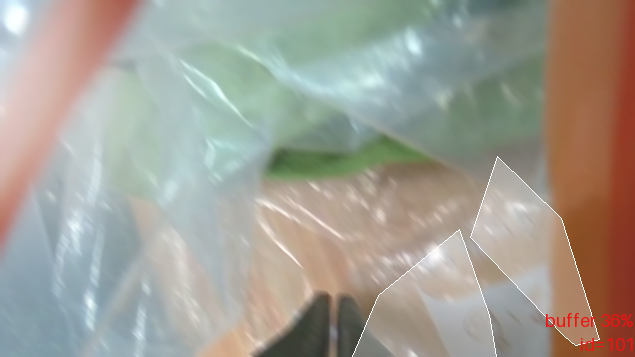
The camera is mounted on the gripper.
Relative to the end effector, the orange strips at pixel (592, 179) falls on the right.
